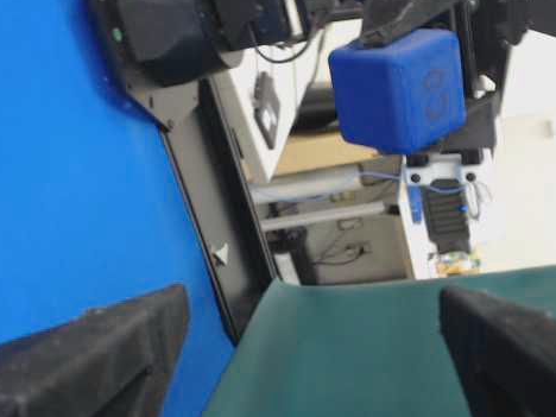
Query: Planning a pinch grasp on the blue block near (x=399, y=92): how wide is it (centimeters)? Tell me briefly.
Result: I'd put it at 5.2 cm.
